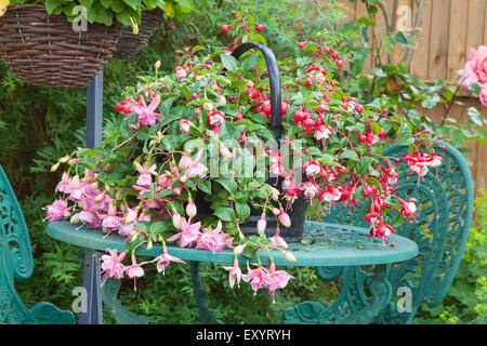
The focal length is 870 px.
**Question:** What does the black plastic pot at pixel (277,133) measure lengthwise?
**Answer:** approximately 0.33 m

**Question:** Which is nearer to the camera, would you say: the green metal garden table at pixel (306,254) or the wicker hanging basket at pixel (142,37)?
**Answer:** the green metal garden table

**Question:** Can u tell how long the green metal garden table at pixel (306,254) is
**Answer:** approximately 0.65 m

**Question:** Does the fuchsia plant at pixel (238,158) surpass 0.3 m in width?
**Answer:** yep

**Question:** In this picture, how far from the camera is the black plastic pot at pixel (277,133)?
**Answer:** approximately 1.47 m

